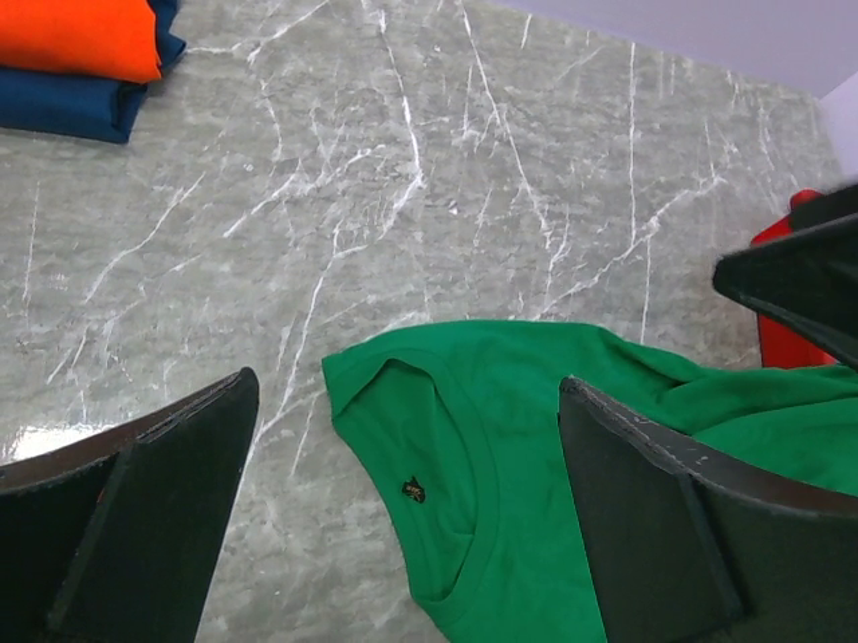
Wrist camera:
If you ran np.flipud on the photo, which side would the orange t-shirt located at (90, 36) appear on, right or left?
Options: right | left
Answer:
left
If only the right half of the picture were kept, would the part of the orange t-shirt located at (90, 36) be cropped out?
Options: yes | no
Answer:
yes
